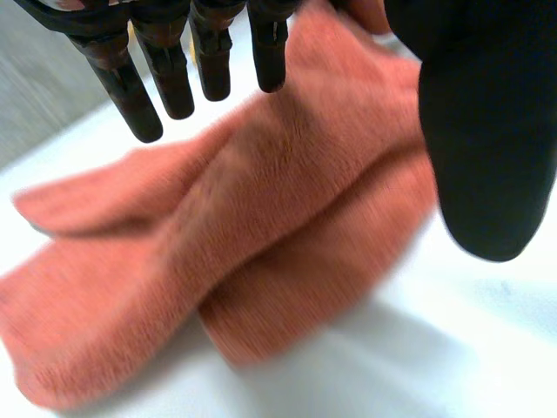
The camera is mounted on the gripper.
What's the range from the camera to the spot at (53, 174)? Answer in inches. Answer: 20.1in.
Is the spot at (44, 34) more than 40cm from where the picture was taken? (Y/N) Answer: Y.
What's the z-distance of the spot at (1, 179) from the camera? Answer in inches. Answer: 23.0in.
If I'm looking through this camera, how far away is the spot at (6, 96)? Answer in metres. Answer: 0.600m.
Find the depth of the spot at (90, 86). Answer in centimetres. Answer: 68.4cm.
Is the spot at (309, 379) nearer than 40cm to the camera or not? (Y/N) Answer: Y.
